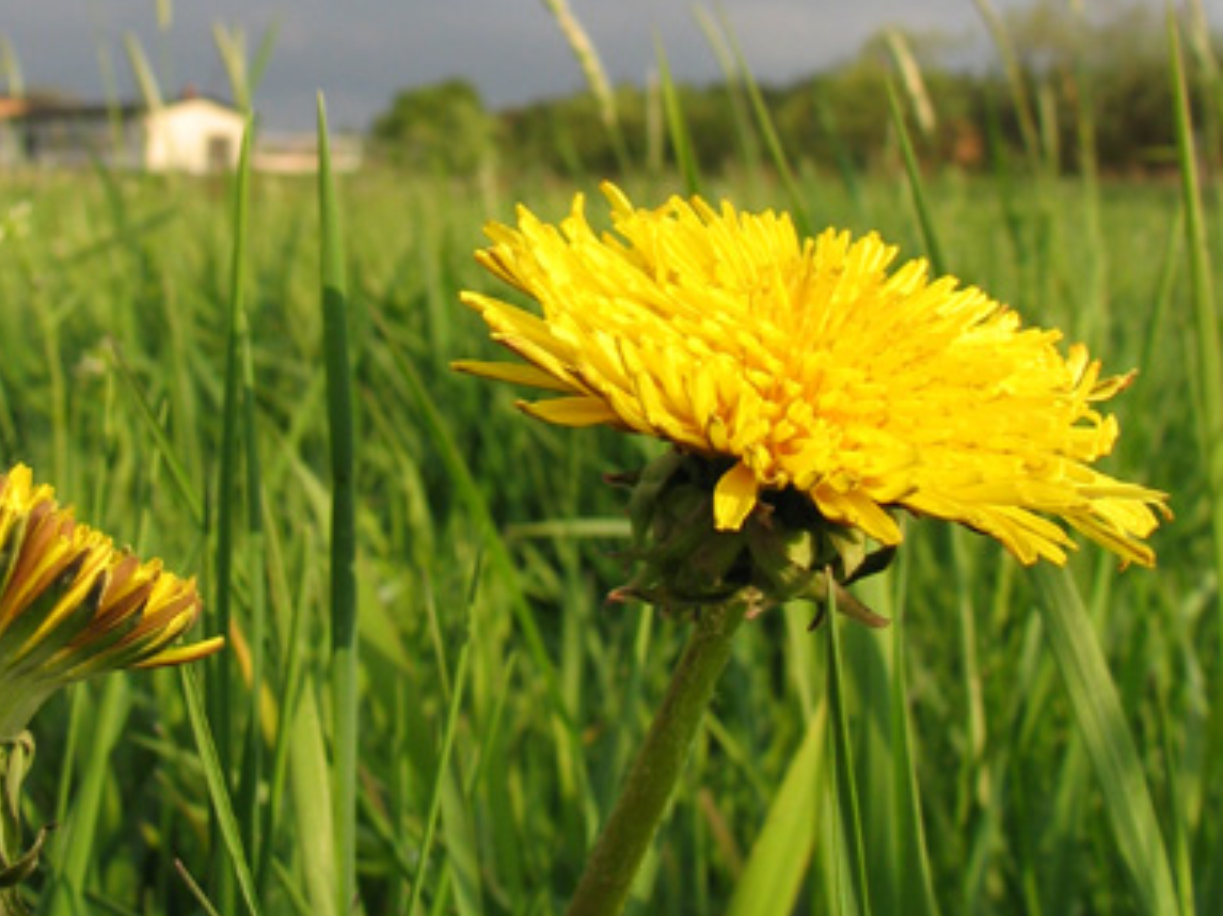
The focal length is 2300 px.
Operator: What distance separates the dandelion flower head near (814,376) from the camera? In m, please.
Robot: 0.139
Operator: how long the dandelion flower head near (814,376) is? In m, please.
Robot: 0.043
